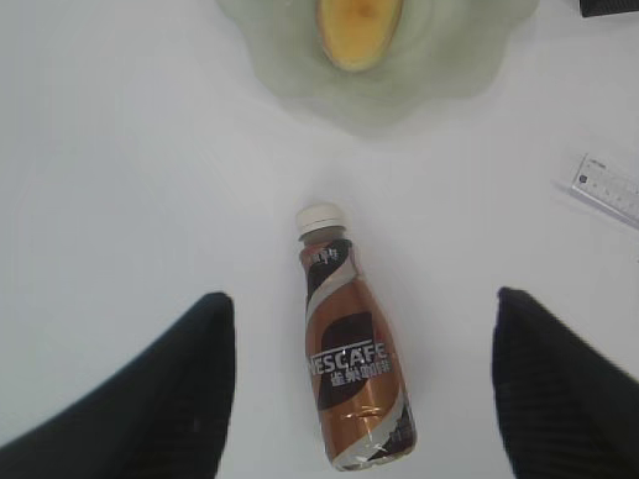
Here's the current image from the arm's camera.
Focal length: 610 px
the coffee bottle breadth ... 54 mm
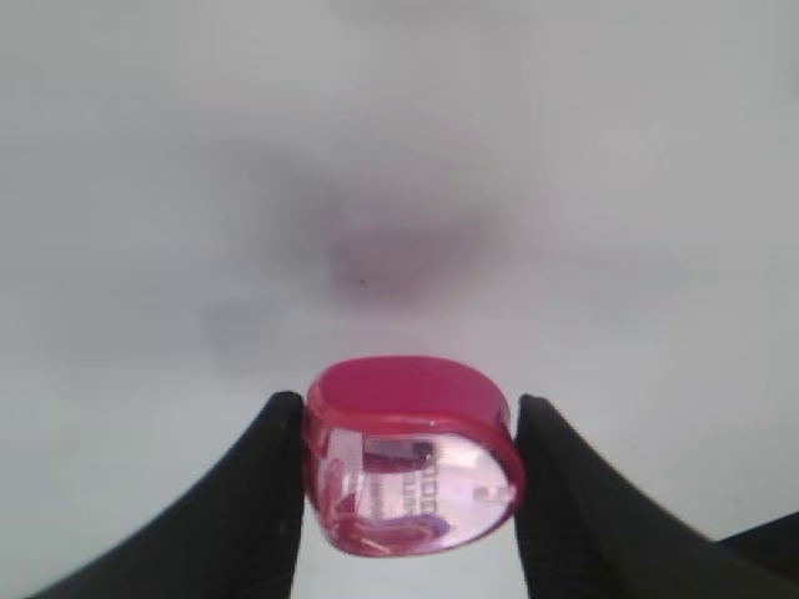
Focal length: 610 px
the pink pencil sharpener breadth ... 35 mm
